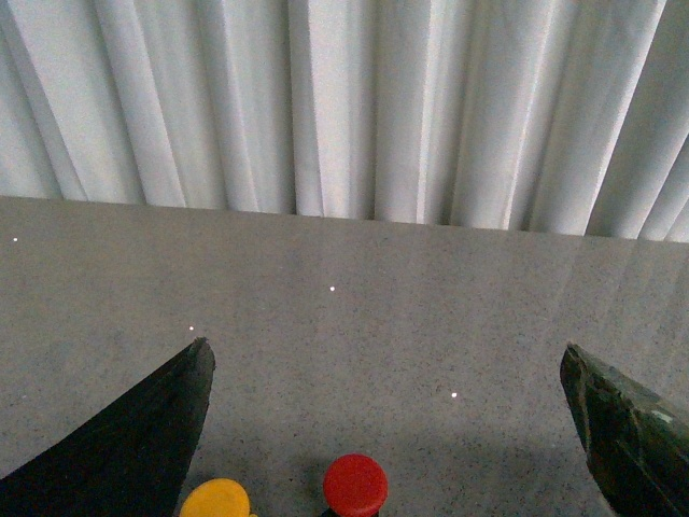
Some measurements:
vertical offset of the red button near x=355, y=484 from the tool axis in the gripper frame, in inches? Shift 6 inches down.
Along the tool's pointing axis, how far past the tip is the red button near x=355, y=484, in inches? 3 inches from the fingertips.
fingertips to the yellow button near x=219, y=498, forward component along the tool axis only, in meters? Around 0.06 meters forward.
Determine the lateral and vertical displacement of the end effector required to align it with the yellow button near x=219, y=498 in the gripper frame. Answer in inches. Move 3 inches left and 6 inches down.
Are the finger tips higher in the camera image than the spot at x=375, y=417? Yes.
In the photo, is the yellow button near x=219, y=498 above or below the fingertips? The yellow button near x=219, y=498 appears below the fingertips in the photo.
